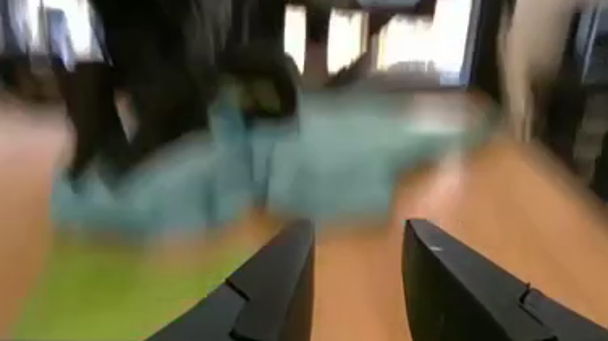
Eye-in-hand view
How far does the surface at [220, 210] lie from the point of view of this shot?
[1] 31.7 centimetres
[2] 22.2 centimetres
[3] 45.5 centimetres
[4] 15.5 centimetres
[3] 45.5 centimetres
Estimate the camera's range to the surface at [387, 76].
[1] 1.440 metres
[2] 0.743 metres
[2] 0.743 metres
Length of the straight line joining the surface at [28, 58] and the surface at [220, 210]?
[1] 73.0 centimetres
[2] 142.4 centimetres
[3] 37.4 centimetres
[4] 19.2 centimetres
[4] 19.2 centimetres
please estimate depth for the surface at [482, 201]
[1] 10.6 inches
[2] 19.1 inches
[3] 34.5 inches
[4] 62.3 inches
[2] 19.1 inches
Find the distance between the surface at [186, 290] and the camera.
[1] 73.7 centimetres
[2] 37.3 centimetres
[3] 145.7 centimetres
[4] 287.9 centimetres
[2] 37.3 centimetres
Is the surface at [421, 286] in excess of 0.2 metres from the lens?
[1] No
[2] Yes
[1] No
